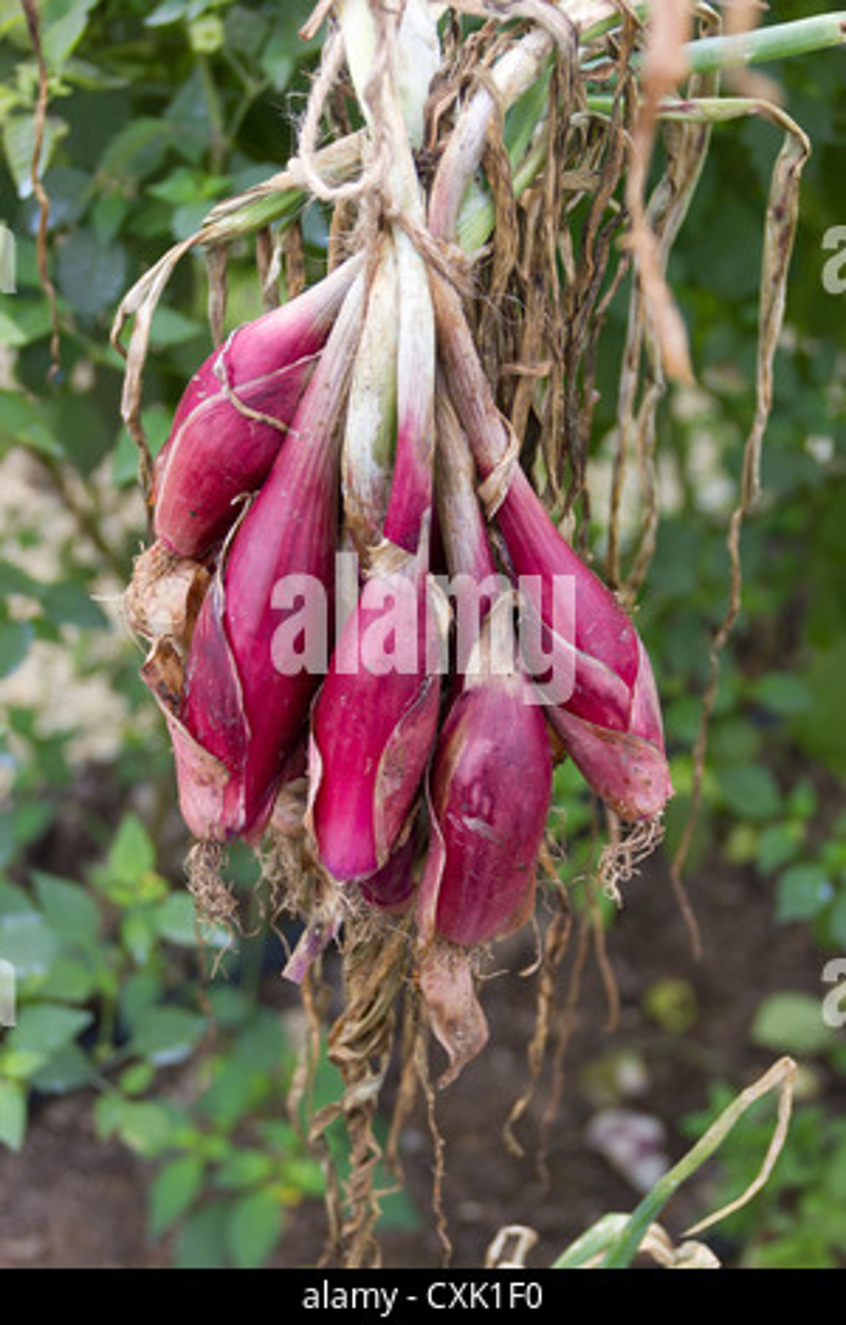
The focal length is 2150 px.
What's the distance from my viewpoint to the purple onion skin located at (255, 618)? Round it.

20 inches

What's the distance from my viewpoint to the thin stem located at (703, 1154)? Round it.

24 inches

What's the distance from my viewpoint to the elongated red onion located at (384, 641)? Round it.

19 inches

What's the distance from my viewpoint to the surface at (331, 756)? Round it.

20 inches

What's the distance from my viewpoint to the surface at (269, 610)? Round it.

20 inches

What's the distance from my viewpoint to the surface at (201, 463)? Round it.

20 inches

